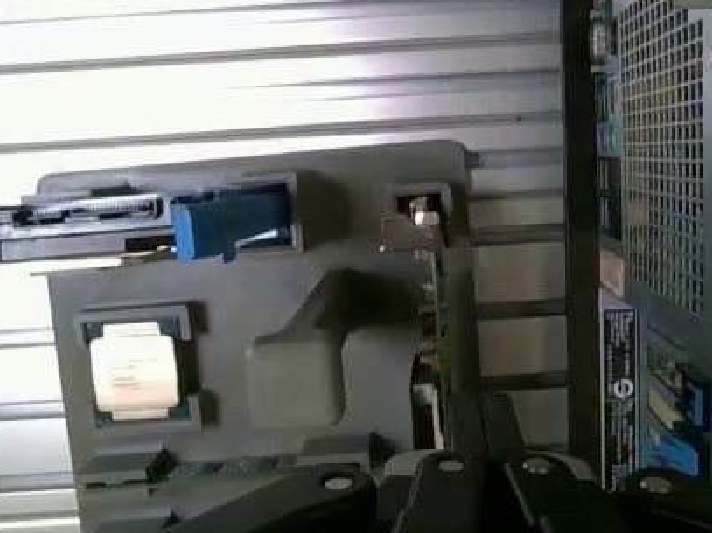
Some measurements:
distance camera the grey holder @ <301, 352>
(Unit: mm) 213 millimeters
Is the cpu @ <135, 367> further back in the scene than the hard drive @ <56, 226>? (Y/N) Y
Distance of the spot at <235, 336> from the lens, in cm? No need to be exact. 36 centimeters
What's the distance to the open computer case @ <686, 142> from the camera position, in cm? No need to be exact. 21 centimeters
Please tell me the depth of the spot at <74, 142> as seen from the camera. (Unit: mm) 357 millimeters
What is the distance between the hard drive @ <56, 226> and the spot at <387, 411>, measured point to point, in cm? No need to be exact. 20 centimeters
